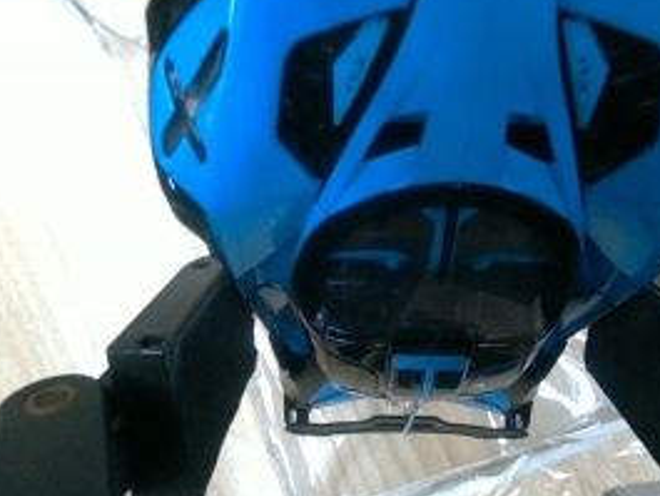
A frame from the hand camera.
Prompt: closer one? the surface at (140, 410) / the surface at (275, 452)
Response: Of the surface at (140, 410) and the surface at (275, 452), the one in front from the camera's view is the surface at (140, 410).

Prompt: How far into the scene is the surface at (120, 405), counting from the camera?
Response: The distance between the lens and the surface at (120, 405) is 70 millimetres.

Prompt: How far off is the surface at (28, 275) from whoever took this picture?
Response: In camera coordinates, the surface at (28, 275) has a depth of 236 millimetres.

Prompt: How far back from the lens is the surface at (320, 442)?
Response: The range from the camera to the surface at (320, 442) is 248 millimetres.

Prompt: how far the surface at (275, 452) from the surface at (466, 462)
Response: The surface at (466, 462) lies at a distance from the surface at (275, 452) of about 91 millimetres.

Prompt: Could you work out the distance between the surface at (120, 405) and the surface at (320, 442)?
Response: Measured point to point, the surface at (120, 405) and the surface at (320, 442) are 192 millimetres apart.

